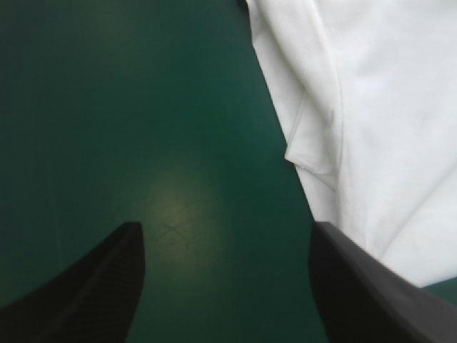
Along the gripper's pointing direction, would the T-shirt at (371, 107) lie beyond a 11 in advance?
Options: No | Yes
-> No
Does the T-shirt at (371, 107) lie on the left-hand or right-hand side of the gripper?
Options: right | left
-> right
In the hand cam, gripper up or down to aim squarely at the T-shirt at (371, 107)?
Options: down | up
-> up
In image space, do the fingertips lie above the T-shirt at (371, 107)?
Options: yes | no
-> no
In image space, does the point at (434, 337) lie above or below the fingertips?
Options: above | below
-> below
